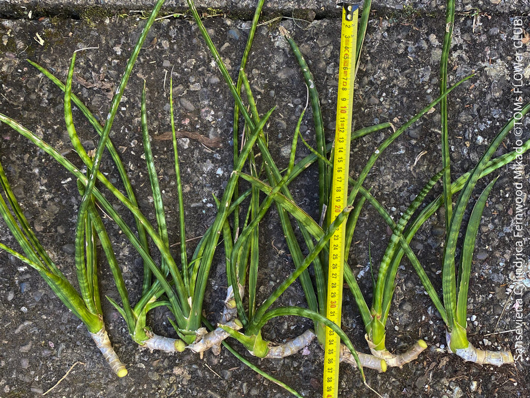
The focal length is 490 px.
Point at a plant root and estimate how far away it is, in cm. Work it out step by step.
Position in the image: (481, 355)
Endpoints: (447, 347), (513, 361)
Apparent size = sqrt((513 - 447)^2 + (361 - 347)^2) = 67 px
True size ≈ 7.1 cm
Distance from the camera = focal length * true size / apparent size = 490 * 7.1 / 67 = 51.9 cm
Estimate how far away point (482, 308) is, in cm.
52.9
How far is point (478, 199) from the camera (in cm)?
50.6
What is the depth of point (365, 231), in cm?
52.3
